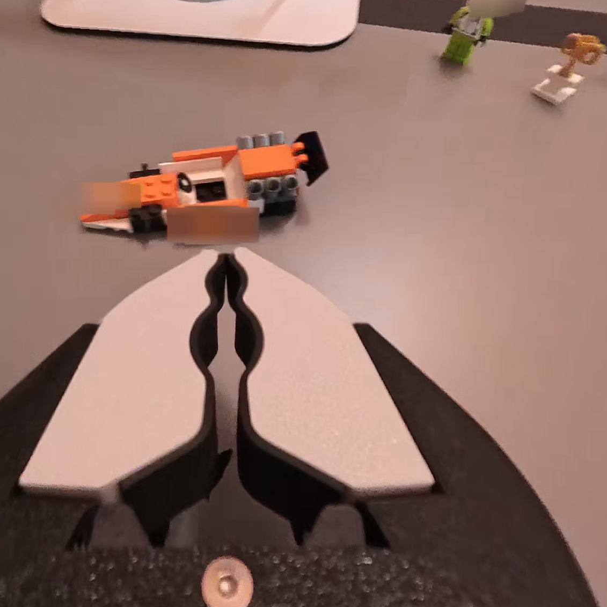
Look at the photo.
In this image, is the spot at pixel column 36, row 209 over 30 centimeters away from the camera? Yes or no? No
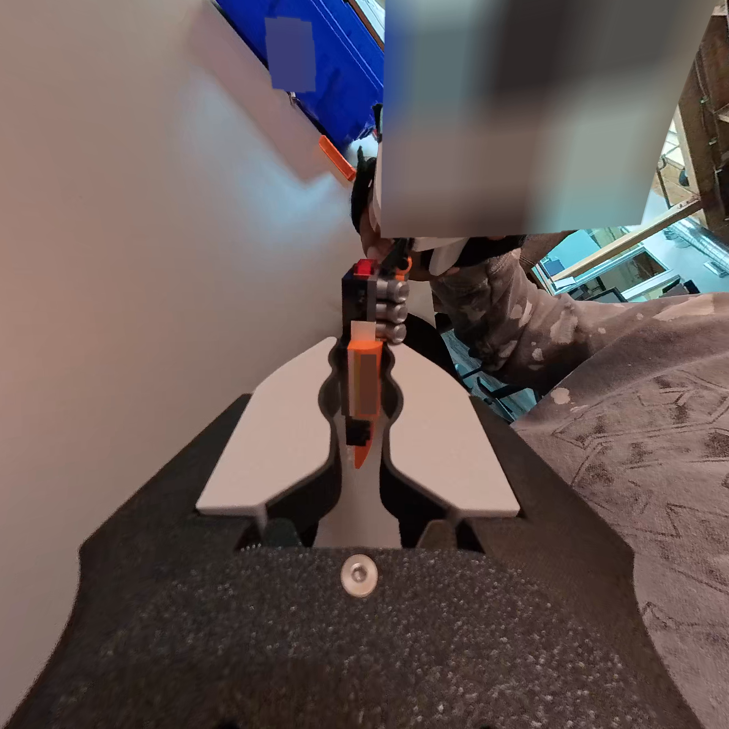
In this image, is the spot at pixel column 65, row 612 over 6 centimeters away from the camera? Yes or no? Yes
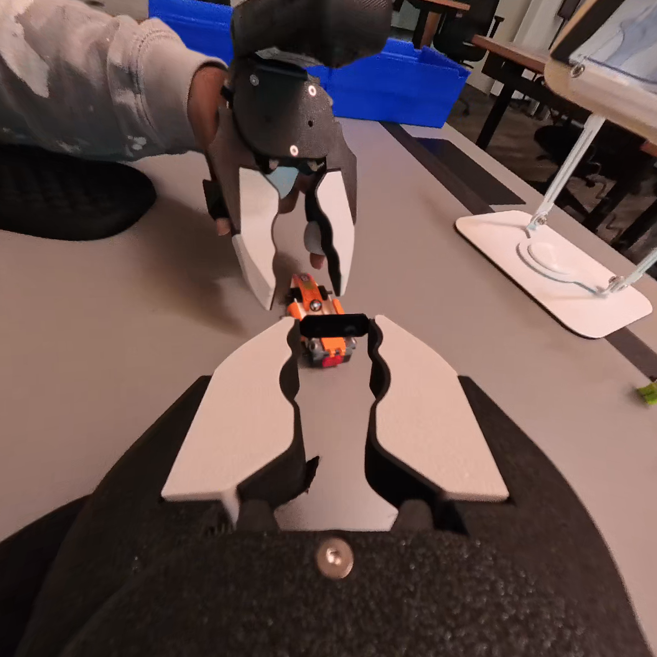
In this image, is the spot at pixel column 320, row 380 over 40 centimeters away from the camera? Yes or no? No
